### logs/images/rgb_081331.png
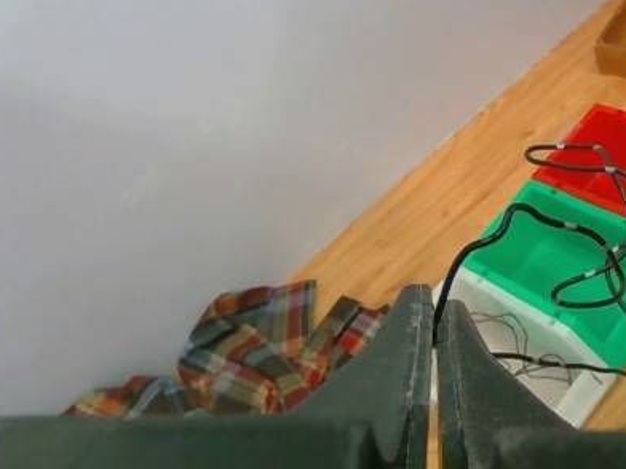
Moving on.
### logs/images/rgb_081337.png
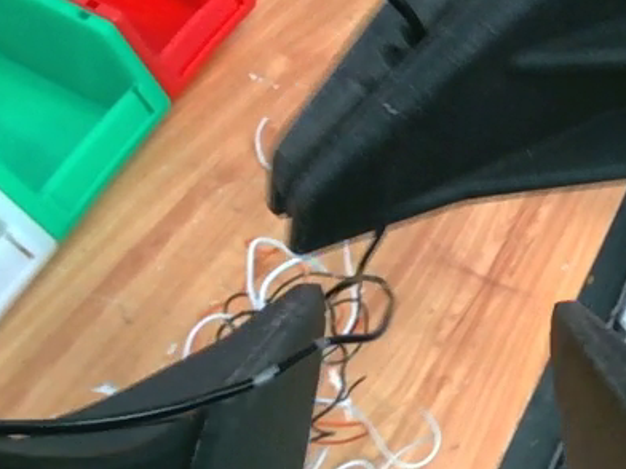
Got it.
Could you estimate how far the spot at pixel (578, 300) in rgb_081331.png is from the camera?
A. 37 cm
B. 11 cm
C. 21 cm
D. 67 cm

D

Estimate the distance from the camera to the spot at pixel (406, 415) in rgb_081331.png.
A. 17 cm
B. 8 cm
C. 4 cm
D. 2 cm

B

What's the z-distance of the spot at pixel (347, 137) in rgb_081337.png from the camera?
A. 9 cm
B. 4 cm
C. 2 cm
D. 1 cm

A

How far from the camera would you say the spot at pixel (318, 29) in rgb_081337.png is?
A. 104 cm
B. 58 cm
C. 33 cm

B

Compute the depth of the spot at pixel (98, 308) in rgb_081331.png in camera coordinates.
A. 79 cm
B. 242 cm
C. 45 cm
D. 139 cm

A

